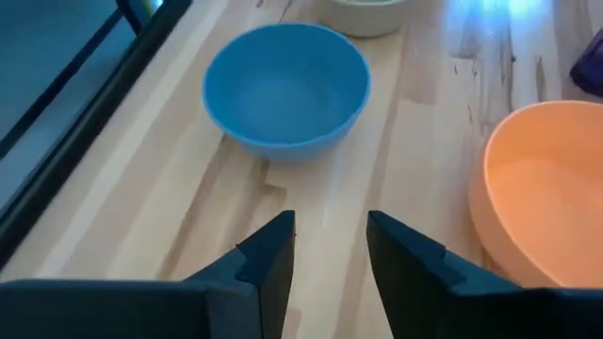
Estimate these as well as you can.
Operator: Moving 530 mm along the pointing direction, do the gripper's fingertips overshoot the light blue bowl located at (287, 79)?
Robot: yep
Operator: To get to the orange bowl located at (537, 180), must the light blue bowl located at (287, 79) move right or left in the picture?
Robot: right
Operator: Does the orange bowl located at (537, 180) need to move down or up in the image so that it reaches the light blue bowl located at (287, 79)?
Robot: up
